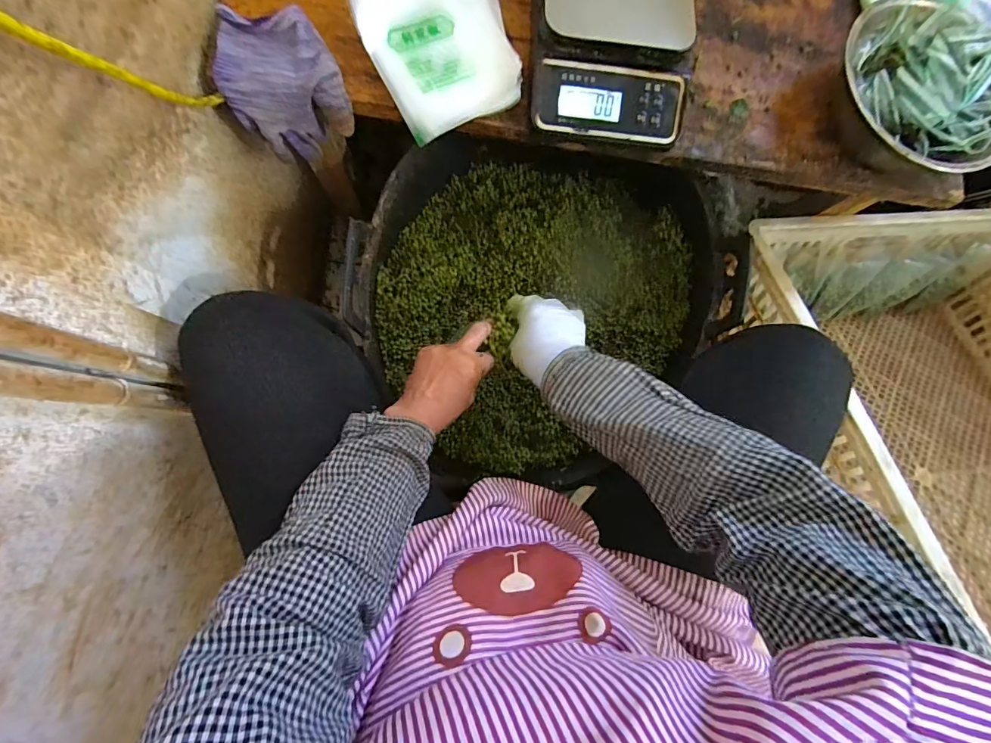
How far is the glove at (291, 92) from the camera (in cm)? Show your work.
Edge pixels: (217, 5), (320, 155)
Physical size ≈ 18.3 cm
Size in the image = √((320 − 217)² + (155 − 5)²) = 182 px
Focal length ≈ 430 px
Distance from the camera = focal length × physical size ÷ size in the image = 430 × 18.3 ÷ 182 = 43.2 cm
